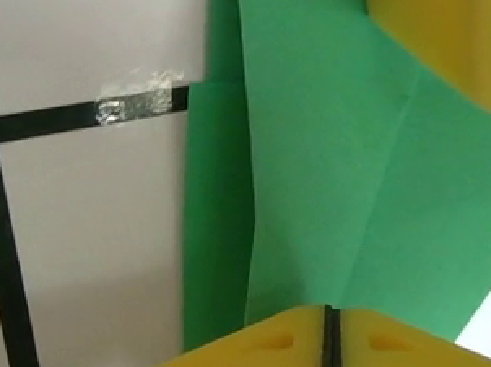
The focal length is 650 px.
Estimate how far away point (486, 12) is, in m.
0.085
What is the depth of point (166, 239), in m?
0.103
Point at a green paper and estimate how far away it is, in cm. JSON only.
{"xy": [220, 202], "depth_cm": 10.7}
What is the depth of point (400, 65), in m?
0.120
